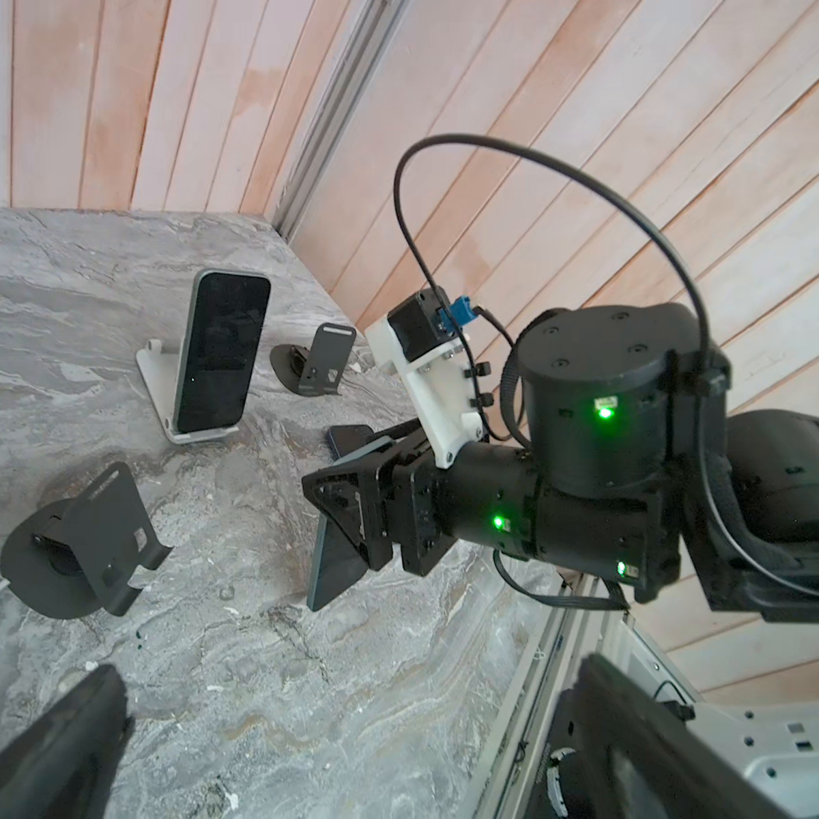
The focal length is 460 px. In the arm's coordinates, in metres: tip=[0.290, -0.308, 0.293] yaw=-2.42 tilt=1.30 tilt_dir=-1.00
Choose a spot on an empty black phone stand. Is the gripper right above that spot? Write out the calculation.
Empty black phone stand: at (89, 547)
Where the gripper would land: below the picture
Offset right in the picture: about -0.066 m
Offset up in the picture: about 0.123 m
Picture right, in the arm's axes = (cos(yaw), sin(yaw)) = (cos(-2.42), sin(-2.42)) = (-0.751, -0.661)
Picture up, in the arm's axes = (-sin(yaw), cos(yaw)) = (0.661, -0.751)
Move = offset right * picture right + offset up * picture up = -0.066 * (-0.751, -0.661) + 0.123 * (0.661, -0.751) = (0.131, -0.049) m
Goal = tip + move = (0.290, -0.308) + (0.131, -0.049) = (0.421, -0.357) m
Length of the move = sqrt(0.131^2 + (-0.049)^2) = 0.140 m
Lined up (within 0.02 m)? 0.140 >= 0.02, so no
